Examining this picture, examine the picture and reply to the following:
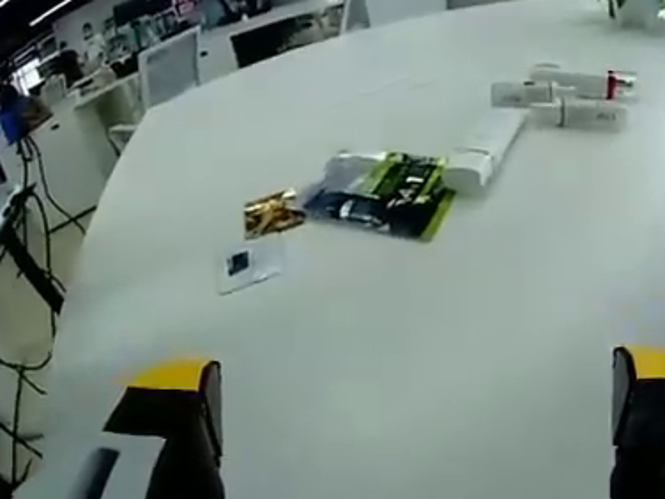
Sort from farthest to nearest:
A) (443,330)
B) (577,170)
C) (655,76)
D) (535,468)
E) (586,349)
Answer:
1. (655,76)
2. (577,170)
3. (443,330)
4. (586,349)
5. (535,468)

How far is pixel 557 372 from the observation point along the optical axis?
0.614 ft

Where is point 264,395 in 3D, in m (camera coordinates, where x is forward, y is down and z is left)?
(0.243, 0.101, 0.050)

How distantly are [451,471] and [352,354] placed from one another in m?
0.10

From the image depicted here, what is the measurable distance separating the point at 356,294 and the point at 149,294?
22.1cm

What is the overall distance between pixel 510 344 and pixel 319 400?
12.6 cm

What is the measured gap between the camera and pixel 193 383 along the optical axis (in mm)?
107

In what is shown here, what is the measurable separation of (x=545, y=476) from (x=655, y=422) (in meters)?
0.12

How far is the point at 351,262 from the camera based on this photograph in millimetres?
311

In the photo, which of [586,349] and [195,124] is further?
[195,124]

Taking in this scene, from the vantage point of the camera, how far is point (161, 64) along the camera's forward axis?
4.857ft

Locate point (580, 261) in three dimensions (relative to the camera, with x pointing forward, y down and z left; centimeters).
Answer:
(23.5, 1.5, -18.2)

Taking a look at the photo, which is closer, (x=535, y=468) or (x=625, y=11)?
(x=535, y=468)

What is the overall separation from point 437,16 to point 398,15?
2017 millimetres

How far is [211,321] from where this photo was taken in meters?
0.31

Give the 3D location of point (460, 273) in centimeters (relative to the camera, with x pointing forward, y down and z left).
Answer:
(26.8, 1.9, -9.5)

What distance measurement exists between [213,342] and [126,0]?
6031mm

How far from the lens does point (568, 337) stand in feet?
0.66

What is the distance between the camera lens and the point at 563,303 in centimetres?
21.8

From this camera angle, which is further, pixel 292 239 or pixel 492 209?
pixel 292 239

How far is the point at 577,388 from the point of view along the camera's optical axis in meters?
0.17

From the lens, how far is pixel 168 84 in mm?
1582

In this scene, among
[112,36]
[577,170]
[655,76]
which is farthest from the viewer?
[112,36]
